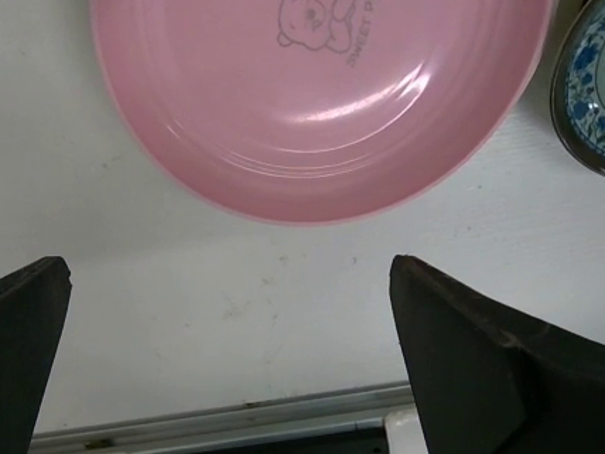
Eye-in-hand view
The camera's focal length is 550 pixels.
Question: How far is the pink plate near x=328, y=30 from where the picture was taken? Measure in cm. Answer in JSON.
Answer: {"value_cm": 25.8}

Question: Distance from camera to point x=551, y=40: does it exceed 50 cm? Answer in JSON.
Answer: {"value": false}

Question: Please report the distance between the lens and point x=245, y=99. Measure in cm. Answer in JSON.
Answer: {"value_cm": 27.0}

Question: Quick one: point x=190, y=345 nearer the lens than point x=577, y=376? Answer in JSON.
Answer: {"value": false}

